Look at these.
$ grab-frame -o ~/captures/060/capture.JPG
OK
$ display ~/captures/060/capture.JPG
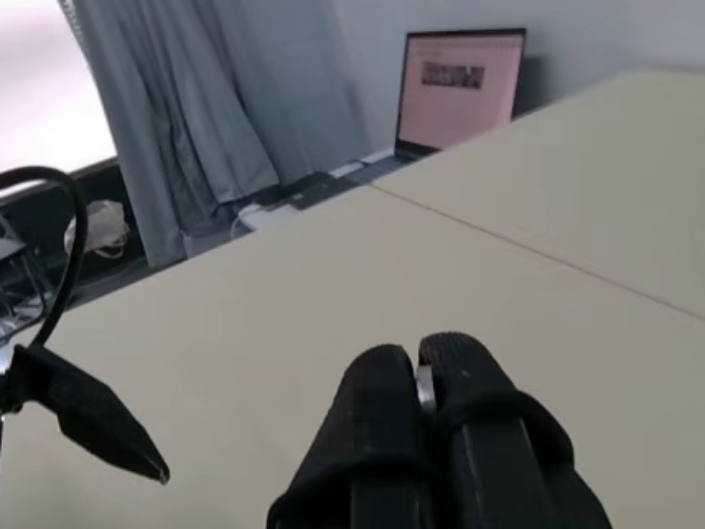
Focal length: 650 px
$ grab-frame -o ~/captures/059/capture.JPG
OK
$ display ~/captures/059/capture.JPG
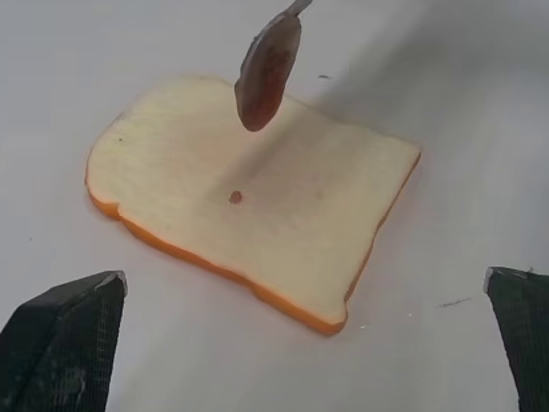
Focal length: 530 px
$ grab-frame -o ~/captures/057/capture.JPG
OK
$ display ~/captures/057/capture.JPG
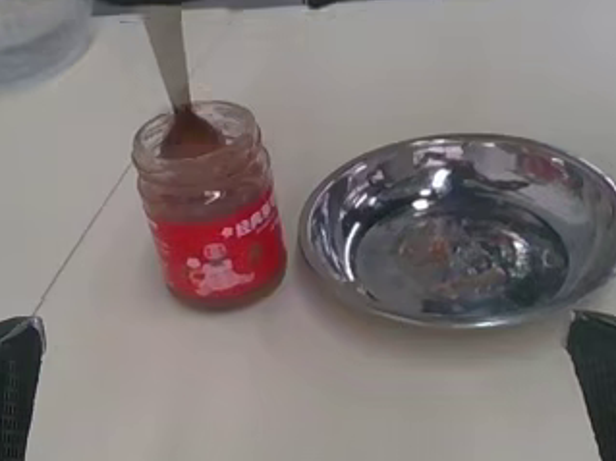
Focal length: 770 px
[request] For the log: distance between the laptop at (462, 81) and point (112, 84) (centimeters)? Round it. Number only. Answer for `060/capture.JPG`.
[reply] 67
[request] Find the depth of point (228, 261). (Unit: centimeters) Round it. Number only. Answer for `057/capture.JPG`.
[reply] 32
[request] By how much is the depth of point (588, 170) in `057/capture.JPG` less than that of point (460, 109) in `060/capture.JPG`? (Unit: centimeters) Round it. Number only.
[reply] 69
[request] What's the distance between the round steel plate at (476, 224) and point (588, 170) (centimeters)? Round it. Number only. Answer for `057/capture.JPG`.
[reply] 5
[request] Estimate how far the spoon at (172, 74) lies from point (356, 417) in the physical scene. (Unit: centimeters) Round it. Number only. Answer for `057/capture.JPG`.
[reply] 15
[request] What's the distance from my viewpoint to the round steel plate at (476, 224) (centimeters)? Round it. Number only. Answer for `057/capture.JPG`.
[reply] 36
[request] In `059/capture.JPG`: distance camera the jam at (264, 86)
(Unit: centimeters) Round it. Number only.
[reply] 19
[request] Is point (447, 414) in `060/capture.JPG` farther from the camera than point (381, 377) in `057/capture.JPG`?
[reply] no
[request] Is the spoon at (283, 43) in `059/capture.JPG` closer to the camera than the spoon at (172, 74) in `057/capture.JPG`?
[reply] yes
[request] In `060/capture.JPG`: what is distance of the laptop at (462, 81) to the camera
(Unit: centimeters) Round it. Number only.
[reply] 103
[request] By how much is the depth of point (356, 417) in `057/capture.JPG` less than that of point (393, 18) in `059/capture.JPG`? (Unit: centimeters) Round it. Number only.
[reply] 7
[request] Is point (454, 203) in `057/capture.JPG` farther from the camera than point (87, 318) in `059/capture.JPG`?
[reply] yes
